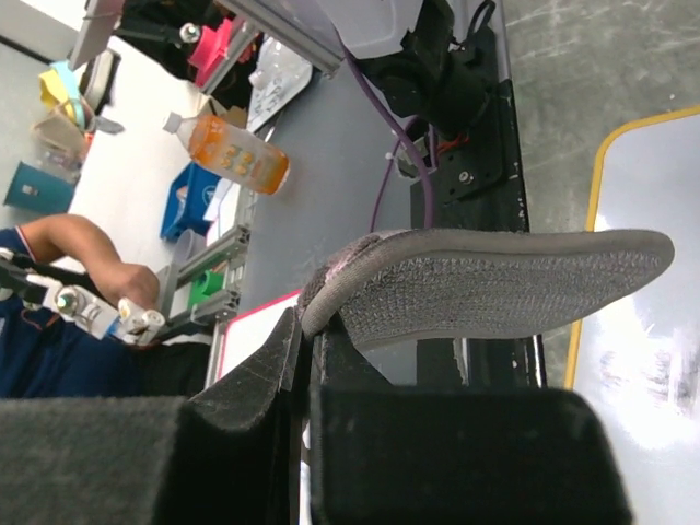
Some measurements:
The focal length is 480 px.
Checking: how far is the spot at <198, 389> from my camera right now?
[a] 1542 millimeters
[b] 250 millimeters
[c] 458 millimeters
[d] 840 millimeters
[d]
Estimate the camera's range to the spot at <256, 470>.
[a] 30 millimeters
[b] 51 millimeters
[b]
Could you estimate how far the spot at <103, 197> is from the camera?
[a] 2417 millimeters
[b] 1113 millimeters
[a]
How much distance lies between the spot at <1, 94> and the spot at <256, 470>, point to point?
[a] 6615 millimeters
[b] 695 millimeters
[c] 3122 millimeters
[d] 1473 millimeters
[c]
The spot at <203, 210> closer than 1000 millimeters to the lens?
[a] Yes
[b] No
[b]
